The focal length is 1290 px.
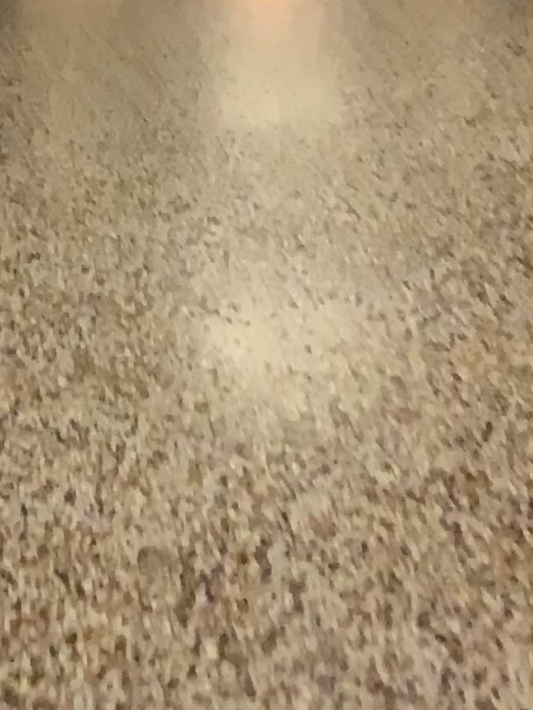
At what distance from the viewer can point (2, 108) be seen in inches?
173

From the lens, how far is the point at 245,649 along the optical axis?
2.10m

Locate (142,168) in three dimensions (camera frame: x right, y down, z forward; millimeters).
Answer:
(-373, -556, 3832)

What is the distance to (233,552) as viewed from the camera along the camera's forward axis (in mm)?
2310

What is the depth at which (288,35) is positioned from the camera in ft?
16.0

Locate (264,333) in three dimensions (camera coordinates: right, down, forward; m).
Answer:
(-0.01, -0.05, 2.96)

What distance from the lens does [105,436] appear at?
2.64 m

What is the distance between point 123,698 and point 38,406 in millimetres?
872

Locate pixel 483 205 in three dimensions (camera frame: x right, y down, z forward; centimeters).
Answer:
(58, -40, 347)

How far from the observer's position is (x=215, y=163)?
3842 mm

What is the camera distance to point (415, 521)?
2.35 m

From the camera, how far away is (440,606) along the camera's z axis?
7.09ft

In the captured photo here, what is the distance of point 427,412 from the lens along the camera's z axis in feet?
8.67
